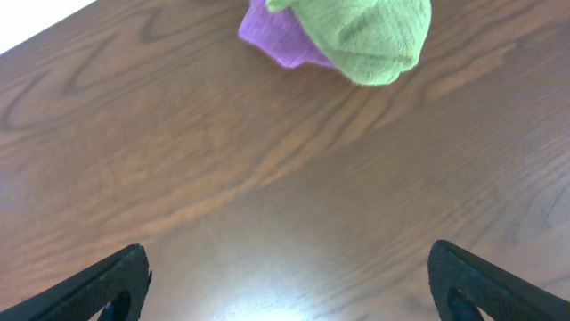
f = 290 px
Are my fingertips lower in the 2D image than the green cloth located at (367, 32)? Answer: Yes.
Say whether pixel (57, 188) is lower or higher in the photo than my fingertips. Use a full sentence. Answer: In the photo, pixel (57, 188) appears higher than the fingertips.
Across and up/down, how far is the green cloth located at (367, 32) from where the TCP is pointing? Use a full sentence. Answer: Before approaching the green cloth located at (367, 32), the arm must first move 8.1 cm right and 6.7 cm up.
